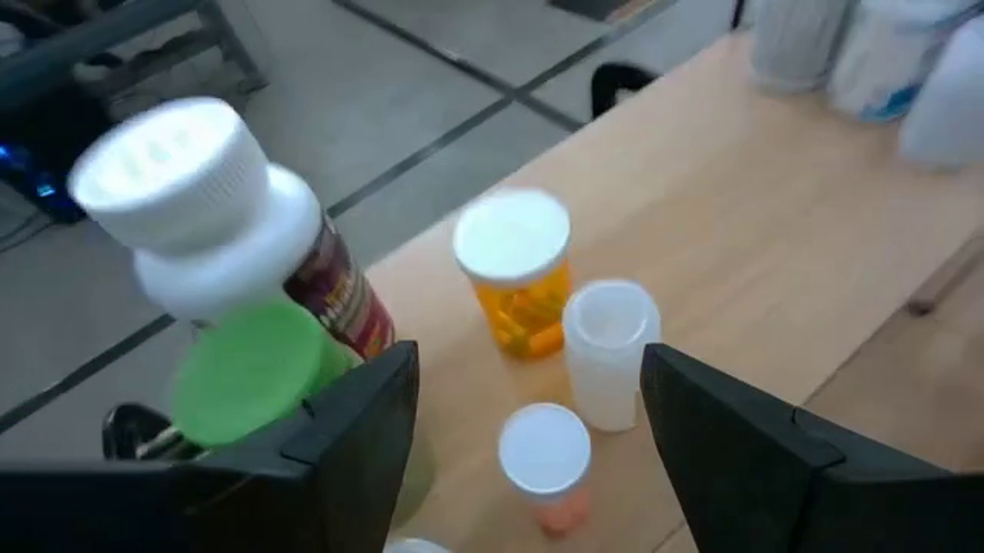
- Would swinging the camera left bring the green-capped bottle at <248, 377> closer to the middle of the image?
= yes
- Scanning the photo from top to bottom, which of the green-capped bottle at <248, 377> or the orange bottle at <515, 277> would you reach last?
= the green-capped bottle
- Turn the image a quarter turn anticlockwise: which of the orange bottle at <515, 277> or the green-capped bottle at <248, 377> is then nearer the left-hand edge?
= the orange bottle
- If the gripper moved right, as seen from its wrist camera, would that carry it toward the green-capped bottle at <248, 377>?
= no
